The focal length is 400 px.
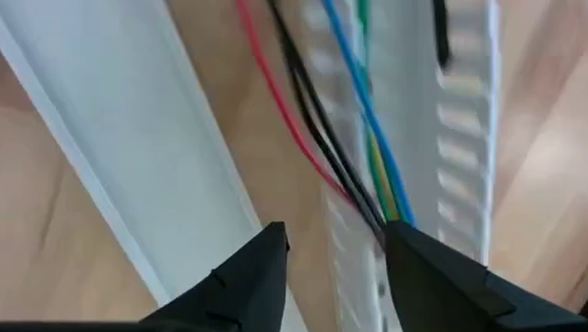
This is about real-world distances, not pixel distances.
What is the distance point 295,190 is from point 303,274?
0.040 m

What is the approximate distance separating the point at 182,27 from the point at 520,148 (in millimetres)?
155

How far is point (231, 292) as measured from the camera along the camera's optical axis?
66 mm

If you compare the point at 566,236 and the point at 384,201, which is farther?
the point at 566,236

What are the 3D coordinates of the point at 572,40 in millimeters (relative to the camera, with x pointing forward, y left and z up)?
(170, -124, 56)

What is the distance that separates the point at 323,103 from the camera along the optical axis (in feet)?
0.489

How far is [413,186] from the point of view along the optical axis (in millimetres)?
171

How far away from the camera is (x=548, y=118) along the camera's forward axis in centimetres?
17.9

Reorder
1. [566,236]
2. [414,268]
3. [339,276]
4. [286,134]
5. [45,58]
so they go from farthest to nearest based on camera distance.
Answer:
[566,236] → [339,276] → [286,134] → [45,58] → [414,268]

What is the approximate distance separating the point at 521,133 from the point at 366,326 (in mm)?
115

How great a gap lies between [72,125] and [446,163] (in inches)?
5.66

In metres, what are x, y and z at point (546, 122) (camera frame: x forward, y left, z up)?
(0.179, -0.118, 0.021)

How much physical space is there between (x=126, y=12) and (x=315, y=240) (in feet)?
0.360

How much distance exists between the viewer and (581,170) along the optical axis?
193mm

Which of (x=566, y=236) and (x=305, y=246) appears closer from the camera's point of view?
(x=305, y=246)

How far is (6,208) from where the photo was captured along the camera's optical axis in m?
0.139

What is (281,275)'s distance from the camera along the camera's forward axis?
3.42 inches

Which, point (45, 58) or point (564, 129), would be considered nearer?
point (45, 58)

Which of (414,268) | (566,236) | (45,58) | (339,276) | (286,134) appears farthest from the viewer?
(566,236)

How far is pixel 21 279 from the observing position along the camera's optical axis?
0.483 feet

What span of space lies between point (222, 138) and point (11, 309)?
0.102 meters

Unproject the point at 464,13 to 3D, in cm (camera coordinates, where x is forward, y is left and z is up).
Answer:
(14.9, -6.5, 5.8)

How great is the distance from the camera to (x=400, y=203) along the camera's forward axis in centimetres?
16.1
